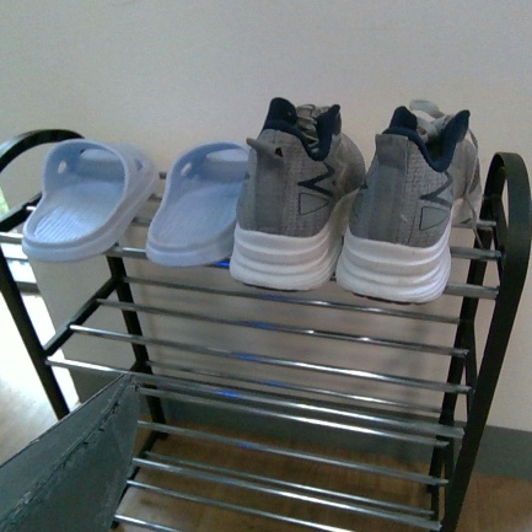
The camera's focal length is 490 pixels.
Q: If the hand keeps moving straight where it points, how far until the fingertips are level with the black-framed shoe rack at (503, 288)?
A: 21.9 cm.
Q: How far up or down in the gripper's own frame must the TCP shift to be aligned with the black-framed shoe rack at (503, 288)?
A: Down: 10.5 cm.
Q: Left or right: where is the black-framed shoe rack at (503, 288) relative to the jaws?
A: Right.
